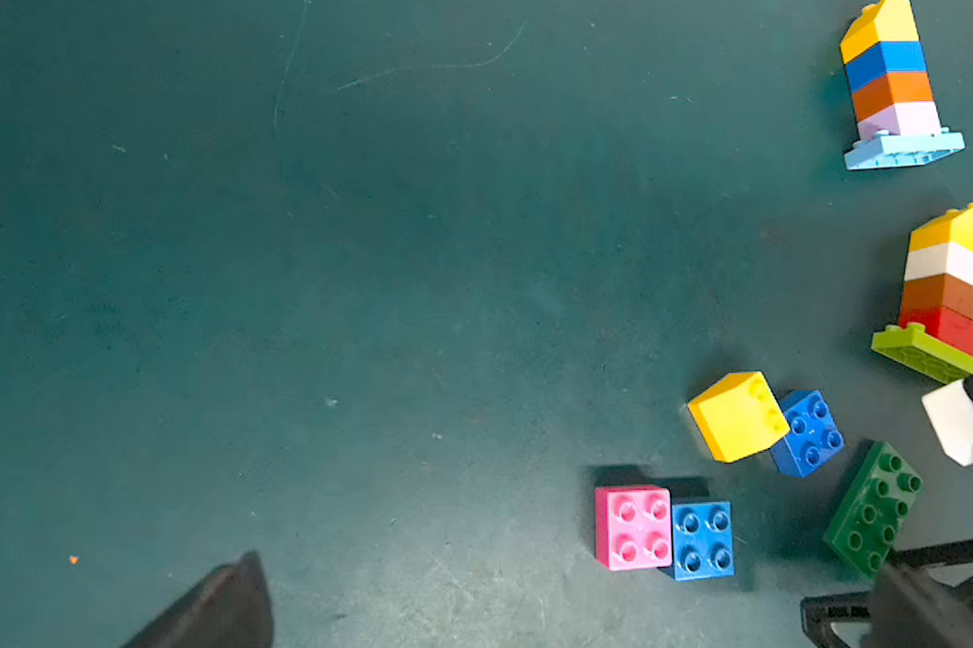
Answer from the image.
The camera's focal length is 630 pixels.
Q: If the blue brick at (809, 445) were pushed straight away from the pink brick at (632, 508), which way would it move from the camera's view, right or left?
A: right
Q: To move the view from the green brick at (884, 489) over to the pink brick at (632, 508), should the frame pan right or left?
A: left
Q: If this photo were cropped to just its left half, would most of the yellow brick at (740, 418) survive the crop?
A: no
